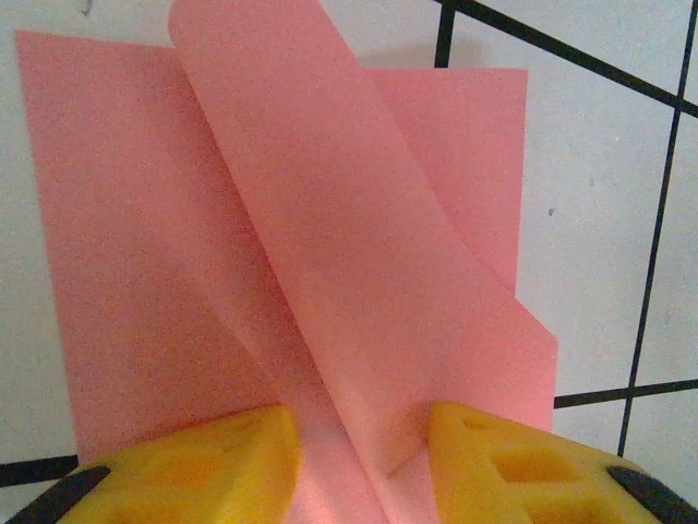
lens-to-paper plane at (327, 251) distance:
84 mm
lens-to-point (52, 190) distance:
64 mm
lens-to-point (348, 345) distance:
88 mm
